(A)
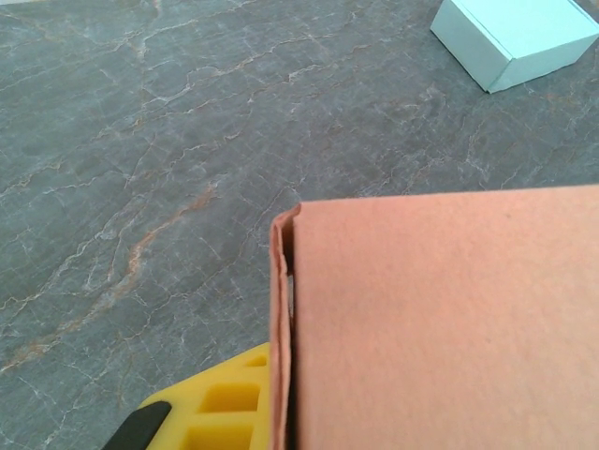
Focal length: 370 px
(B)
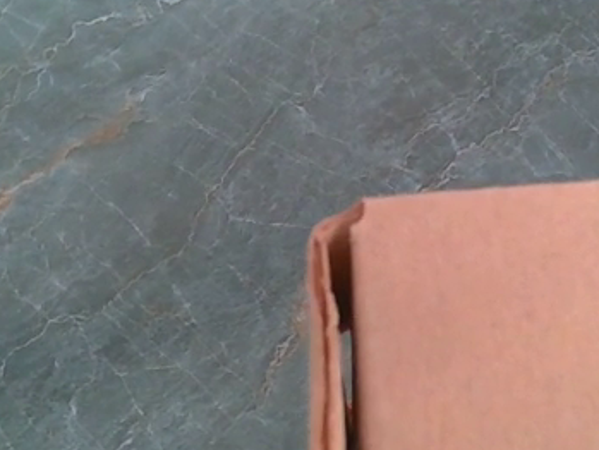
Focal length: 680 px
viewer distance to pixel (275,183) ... 25.6 centimetres
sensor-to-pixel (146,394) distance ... 22.0 centimetres
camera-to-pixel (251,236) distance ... 24.7 centimetres
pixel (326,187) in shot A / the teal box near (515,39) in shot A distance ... 25.8 centimetres
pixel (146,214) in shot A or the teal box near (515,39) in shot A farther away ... The teal box near (515,39) in shot A
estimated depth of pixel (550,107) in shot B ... 29.0 centimetres
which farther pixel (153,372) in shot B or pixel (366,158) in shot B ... Pixel (366,158) in shot B
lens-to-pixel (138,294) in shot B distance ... 23.2 centimetres
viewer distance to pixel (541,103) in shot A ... 39.3 centimetres
